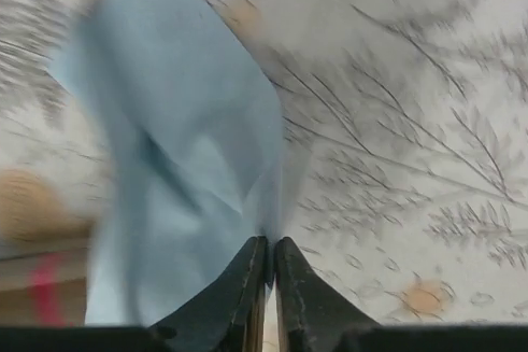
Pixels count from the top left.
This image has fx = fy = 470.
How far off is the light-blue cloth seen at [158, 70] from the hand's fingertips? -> Something like 0.082 m.
